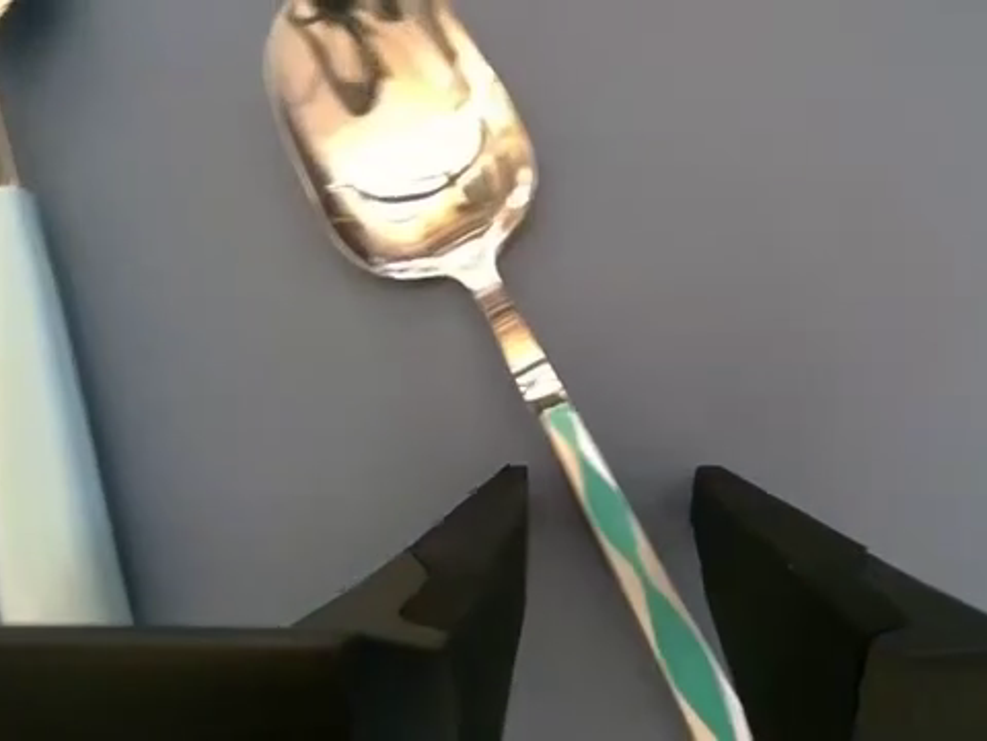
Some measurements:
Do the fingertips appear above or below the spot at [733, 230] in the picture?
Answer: Below.
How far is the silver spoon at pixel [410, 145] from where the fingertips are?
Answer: About 63 millimeters.
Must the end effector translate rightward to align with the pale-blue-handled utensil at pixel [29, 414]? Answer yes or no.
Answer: No.
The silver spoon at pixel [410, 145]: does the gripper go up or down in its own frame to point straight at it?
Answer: Up.
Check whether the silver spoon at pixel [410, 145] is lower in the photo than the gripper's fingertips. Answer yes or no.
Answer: No.
